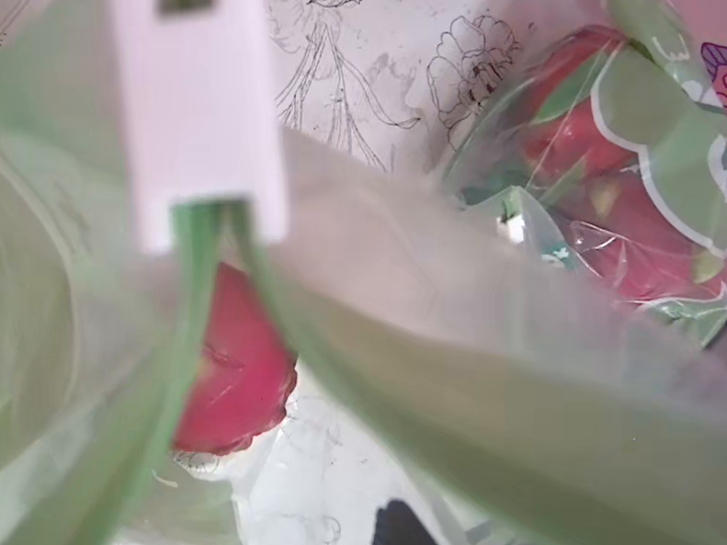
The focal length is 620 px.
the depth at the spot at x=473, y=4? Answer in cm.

47.6 centimeters

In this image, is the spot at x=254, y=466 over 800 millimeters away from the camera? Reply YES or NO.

NO

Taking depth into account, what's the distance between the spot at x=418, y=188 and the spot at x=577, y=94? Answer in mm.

113 millimeters

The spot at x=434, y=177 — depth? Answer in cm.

45.3 centimeters

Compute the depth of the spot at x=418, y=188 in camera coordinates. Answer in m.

0.444 meters

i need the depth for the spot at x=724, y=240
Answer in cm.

42.5 centimeters

